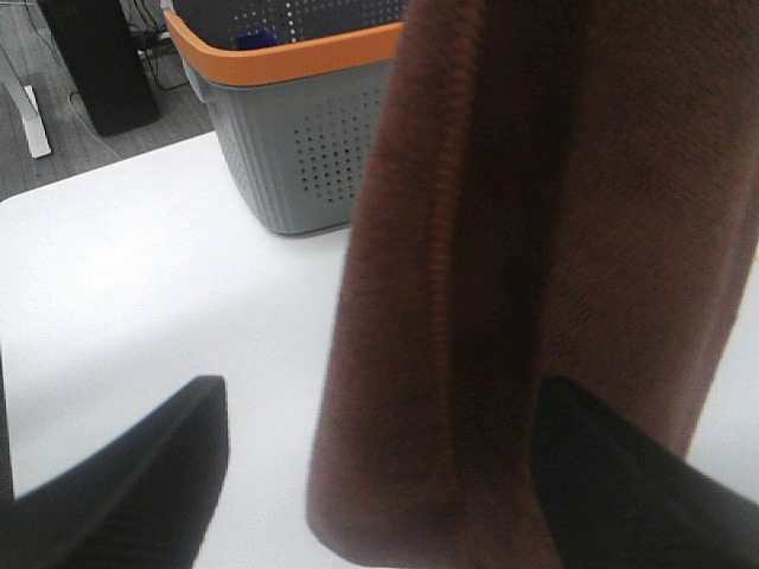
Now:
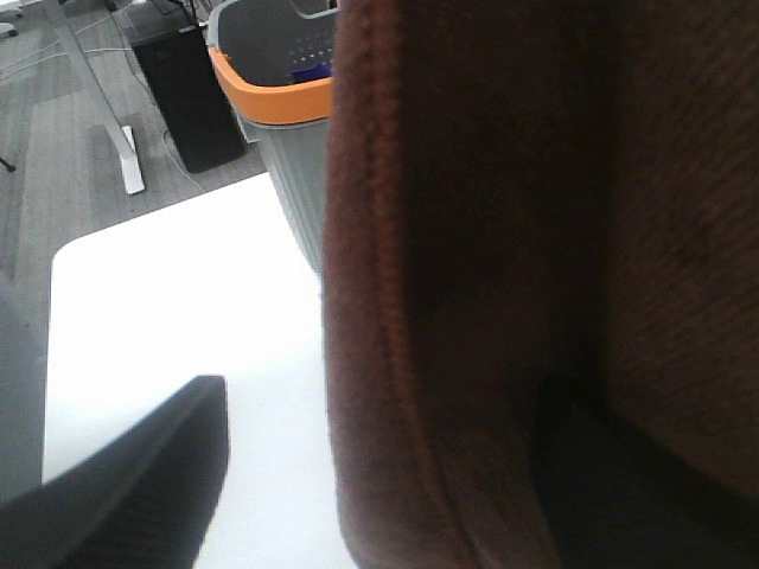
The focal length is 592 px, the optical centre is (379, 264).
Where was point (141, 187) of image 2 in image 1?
[47, 151]
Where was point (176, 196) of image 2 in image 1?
[86, 160]
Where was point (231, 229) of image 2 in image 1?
[183, 177]
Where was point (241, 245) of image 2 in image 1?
[193, 191]
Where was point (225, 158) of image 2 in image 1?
[139, 122]
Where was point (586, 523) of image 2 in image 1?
on the gripper
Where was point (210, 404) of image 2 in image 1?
on the gripper
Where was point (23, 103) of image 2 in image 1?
out of view
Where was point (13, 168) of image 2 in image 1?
out of view
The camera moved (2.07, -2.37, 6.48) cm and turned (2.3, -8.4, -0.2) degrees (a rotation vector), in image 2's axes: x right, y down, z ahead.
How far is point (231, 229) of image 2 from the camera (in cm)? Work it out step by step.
Same point in image 1: (183, 177)
Lens distortion: small
With the camera's turn undone = (183, 177) rotated by (-2.3, 8.4, 0.2) degrees = (276, 203)
Shift in x = 276 − 231 = 45 px
Pixels from centre = 276 − 379 = -103 px
Depth = (focal length × move right − pixels from centre × move ahead) ÷ shift = (592 × 2.07 − (-103) × 6.48) ÷ 45 = (1225.44 − (-667.44)) ÷ 45 = 1892.88 ÷ 45 = 42.1 cm
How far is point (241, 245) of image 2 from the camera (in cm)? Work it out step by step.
Same point in image 1: (193, 191)
Lens distortion: small
With the camera's turn undone = (193, 191) rotated by (-2.3, 8.4, 0.2) degrees = (286, 217)
Shift in x = 286 − 241 = 45 px
Pixels from centre = 286 − 379 = -93 px
Depth = (focal length × move right − pixels from centre × move ahead) ÷ shift = (592 × 2.07 − (-93) × 6.48) ÷ 45 = (1225.44 − (-602.64)) ÷ 45 = 1828.08 ÷ 45 = 40.6 cm
